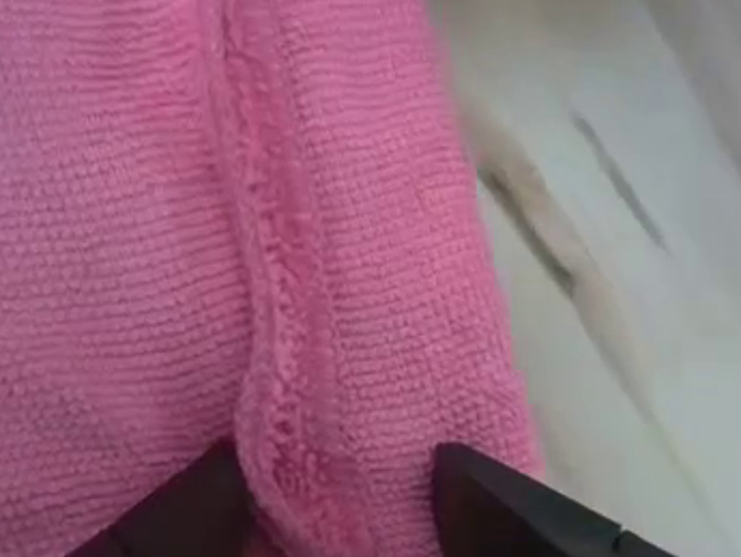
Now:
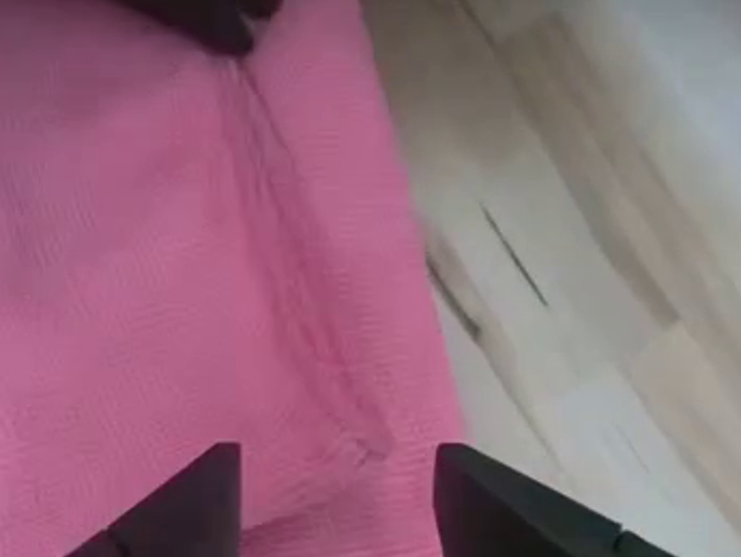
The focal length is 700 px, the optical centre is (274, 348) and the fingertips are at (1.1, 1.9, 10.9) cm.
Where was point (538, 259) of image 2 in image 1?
[651, 183]
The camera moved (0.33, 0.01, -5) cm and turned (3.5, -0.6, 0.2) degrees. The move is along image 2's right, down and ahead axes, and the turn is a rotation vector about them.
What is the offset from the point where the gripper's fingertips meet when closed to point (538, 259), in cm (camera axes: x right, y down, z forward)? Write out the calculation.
Same point in image 1: (651, 183)
Lens distortion: small
Without the rotation = (651, 183) rotated by (-3.5, 0.6, -0.2) degrees = (655, 225)
Shift in x = 655 - 538 = 117 px
Pixels from centre = 655 - 274 = 381 px
Depth = (focal length * move right - pixels from centre * move ahead) / shift = (700 * 0.33 - 381 * (-5)) / 117 = (231 - (-1905)) / 117 = 2136 / 117 = 18.3 cm
Right of the camera = (x - centre x) * depth / focal length = (538 - 274) * 18.3 / 700 = 6.9 cm
Down from the camera = (y - centre y) * depth / focal length = (259 - 348) * 18.3 / 700 = -2.3 cm
Offset = (right, down, depth) - fingertips = (6.9, -2.3, 18.3) - (1.1, 1.9, 10.9) = (5.8, -4.2, 7.4) cm
Would the fingertips close on that exact spot? no
